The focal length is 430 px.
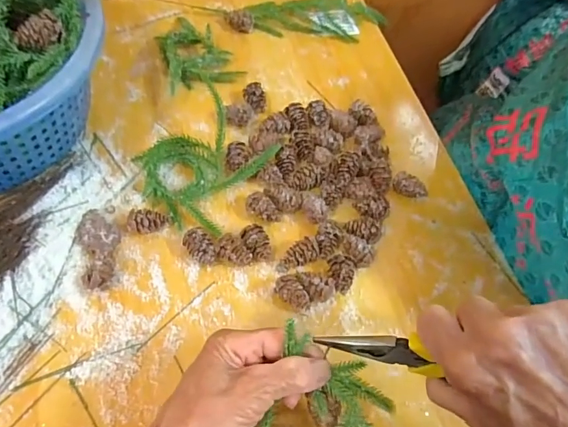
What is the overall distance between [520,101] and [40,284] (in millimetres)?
414

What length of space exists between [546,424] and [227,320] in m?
0.23

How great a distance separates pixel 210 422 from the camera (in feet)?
0.74

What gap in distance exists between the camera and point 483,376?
20.4 cm

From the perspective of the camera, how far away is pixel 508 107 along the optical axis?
1.181 feet

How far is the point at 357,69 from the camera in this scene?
0.55m

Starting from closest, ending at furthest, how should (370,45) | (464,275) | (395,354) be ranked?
(395,354) < (464,275) < (370,45)

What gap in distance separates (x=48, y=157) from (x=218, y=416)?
0.914 feet

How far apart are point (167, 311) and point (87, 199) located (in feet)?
0.43

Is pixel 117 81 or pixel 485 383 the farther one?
pixel 117 81

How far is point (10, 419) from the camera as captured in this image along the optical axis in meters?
0.29

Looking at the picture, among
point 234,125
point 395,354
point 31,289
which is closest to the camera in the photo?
point 395,354

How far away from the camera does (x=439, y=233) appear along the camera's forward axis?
0.42 m

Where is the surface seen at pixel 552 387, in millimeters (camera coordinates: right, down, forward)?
(125, 81, 193)

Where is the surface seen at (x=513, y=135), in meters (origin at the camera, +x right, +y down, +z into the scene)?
(0.177, -0.058, 0.340)

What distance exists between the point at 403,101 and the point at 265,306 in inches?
12.11

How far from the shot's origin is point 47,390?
302 mm

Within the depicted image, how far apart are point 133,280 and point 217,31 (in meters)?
0.34

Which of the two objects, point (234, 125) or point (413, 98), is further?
point (413, 98)

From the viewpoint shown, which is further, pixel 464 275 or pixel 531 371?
pixel 464 275

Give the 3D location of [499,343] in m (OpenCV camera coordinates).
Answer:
(0.105, 0.064, 0.205)

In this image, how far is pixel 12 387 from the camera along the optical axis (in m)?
0.30

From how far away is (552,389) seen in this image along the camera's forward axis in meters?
0.19
